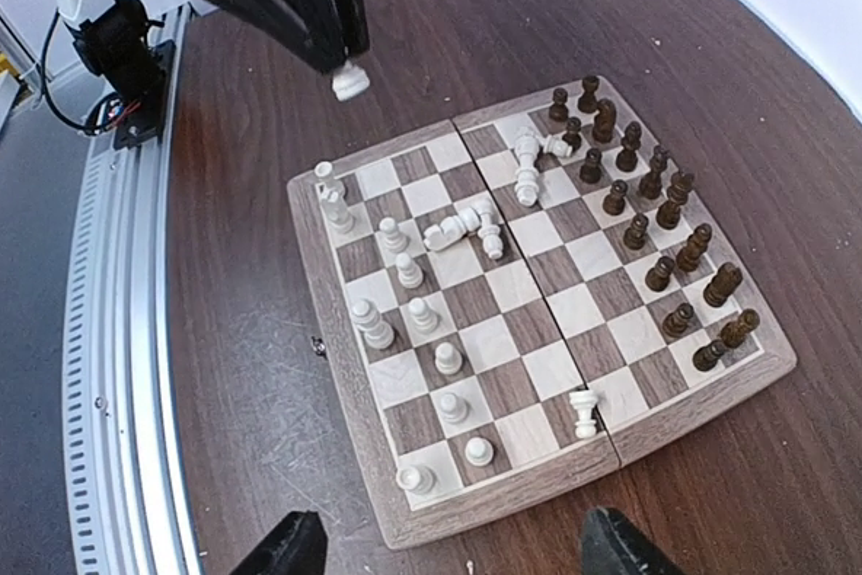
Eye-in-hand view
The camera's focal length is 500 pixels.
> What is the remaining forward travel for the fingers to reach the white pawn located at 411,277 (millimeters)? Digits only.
227
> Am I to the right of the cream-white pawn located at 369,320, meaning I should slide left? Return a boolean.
true
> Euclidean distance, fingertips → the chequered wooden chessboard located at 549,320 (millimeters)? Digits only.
221
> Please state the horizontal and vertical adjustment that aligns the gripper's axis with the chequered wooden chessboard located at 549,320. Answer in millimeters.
right: 62; down: 61
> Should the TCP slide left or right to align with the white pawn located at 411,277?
left
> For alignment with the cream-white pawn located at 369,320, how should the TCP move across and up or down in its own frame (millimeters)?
left: 47; down: 54
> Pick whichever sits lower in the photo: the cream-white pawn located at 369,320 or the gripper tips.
the gripper tips
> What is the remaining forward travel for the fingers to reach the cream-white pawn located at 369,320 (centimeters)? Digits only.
19.1
